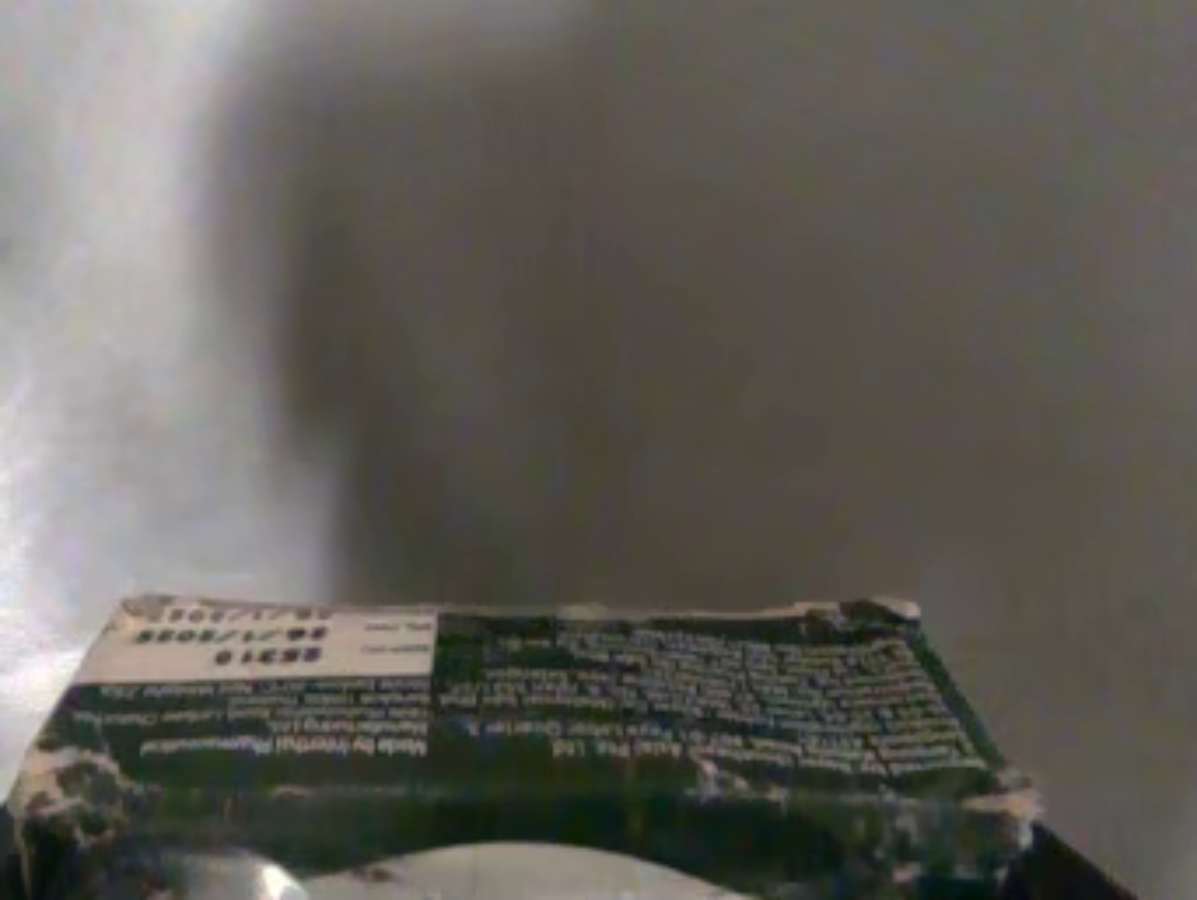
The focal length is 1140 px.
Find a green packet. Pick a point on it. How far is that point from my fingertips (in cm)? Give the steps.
Where the fingertips would meet: at (469, 823), depth ≈ 9.5 cm
Green packet: at (453, 828), depth ≈ 6.5 cm
Forward = object depth - fingertip depth = 6.5 - 9.5 = -3.0 cm
Right of the fingertips ≈ -0.1 cm
Down from the fingertips ≈ -1.0 cm
Straight-line distance = √(forward² + right² + down²) = √((-3.0)² + (-0.1)² + (-1.0)²) = 3.2 cm
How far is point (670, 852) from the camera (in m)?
0.066
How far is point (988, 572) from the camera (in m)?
0.142
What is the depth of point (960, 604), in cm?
14.3
